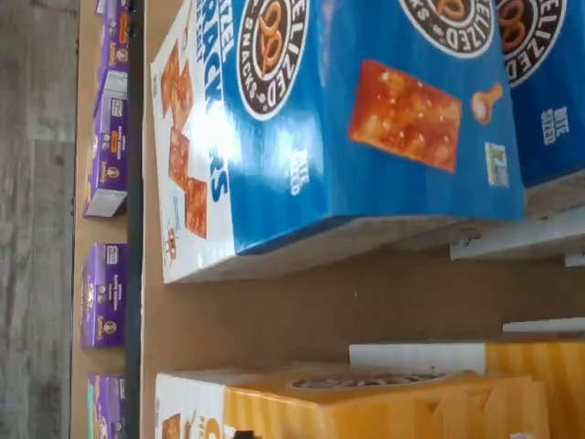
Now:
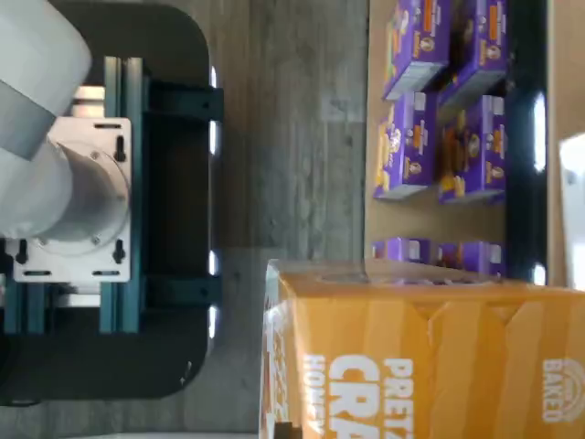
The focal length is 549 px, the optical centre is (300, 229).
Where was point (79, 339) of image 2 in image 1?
out of view
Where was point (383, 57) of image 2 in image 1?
[93, 75]
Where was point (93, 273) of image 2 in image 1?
out of view
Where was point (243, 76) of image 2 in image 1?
out of view
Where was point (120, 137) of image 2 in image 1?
out of view
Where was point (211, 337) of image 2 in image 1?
out of view
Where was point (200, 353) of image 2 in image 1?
out of view
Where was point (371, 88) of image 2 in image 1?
[81, 105]
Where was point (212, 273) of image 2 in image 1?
out of view
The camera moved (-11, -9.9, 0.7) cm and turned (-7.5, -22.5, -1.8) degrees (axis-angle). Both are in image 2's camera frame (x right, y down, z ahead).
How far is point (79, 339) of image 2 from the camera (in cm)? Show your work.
In image 1: out of view, so can't triangulate
Depth ~ 69.2 cm
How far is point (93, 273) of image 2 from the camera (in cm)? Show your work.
In image 1: out of view, so can't triangulate
Depth ~ 63.3 cm
